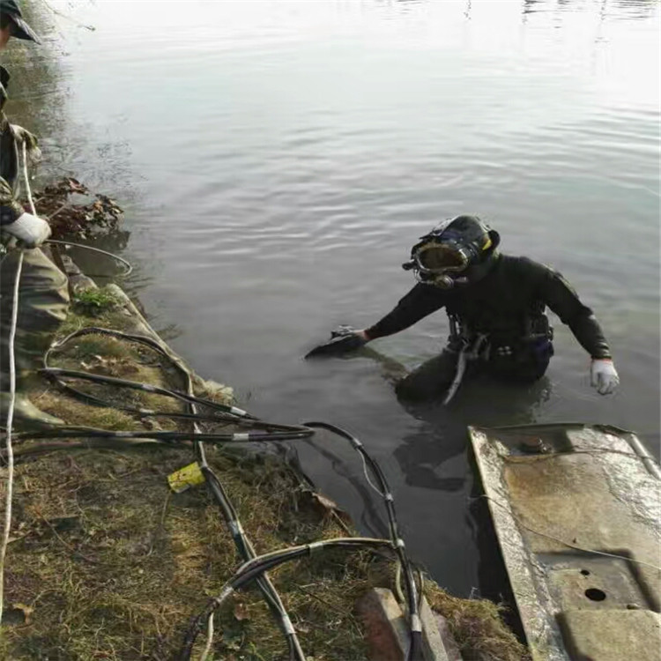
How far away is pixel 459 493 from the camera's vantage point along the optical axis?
14.6ft

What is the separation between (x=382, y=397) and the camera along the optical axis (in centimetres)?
561

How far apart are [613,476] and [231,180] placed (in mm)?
7917

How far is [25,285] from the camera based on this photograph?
4090 millimetres

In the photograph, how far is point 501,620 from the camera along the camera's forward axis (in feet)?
10.2

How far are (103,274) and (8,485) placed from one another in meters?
4.79

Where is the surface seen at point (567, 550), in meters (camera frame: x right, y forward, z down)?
(1.27, 3.54, 1.18)

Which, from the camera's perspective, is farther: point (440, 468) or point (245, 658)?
point (440, 468)

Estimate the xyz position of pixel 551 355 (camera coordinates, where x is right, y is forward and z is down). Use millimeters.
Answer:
(1827, 5441, 208)

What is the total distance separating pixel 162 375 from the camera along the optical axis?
5.11 meters

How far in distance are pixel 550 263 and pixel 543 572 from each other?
16.5ft

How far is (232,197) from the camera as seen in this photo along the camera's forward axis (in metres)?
9.81

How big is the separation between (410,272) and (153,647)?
565 centimetres

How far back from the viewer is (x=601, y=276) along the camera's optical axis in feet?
24.4

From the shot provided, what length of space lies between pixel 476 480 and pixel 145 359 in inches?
108

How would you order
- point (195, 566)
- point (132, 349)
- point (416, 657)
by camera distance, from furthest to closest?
point (132, 349)
point (195, 566)
point (416, 657)

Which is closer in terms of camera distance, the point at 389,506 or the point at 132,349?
the point at 389,506

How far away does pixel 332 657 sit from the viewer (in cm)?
284

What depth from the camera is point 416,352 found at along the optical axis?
6371 mm

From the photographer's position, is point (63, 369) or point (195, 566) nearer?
point (195, 566)

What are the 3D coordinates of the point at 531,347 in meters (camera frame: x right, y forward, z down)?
(1.60, 5.23, 0.14)

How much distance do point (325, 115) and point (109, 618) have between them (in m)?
12.3

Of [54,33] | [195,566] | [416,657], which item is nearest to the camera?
[416,657]
